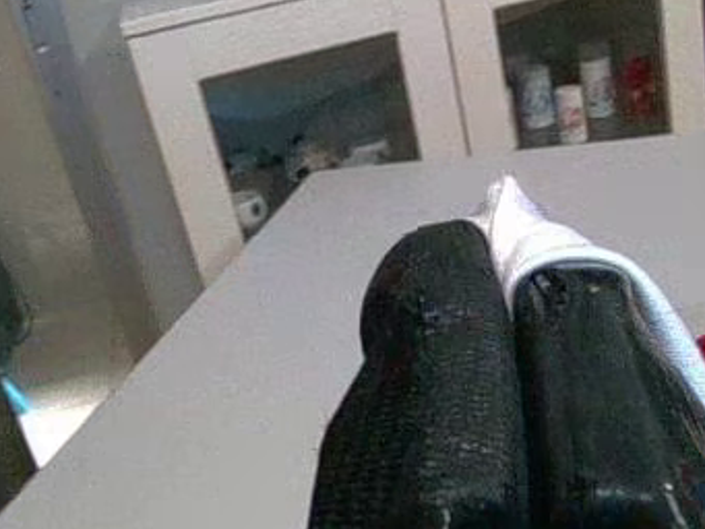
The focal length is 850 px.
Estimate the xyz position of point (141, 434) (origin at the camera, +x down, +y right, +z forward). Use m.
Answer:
(0.098, -0.121, 0.506)

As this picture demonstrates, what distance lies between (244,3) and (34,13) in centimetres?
52.6

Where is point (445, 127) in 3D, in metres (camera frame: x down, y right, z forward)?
(-0.180, 0.122, 1.075)

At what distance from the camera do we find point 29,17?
1.33 m

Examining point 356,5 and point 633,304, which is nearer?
point 633,304

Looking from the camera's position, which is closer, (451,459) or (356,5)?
(451,459)

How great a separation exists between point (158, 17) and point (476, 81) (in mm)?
400

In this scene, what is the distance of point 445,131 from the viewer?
1.08 m

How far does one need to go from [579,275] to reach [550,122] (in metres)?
1.18

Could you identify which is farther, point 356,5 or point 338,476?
point 356,5

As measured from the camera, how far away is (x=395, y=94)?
3.493 ft

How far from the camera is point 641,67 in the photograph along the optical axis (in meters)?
1.18

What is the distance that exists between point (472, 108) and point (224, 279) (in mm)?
506

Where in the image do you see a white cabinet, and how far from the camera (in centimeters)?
(420, 100), 105.5 centimeters

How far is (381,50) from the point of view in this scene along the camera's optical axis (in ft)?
3.39

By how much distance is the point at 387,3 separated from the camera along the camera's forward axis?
1002mm

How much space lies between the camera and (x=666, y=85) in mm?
1142

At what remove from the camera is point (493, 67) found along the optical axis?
3.485 feet
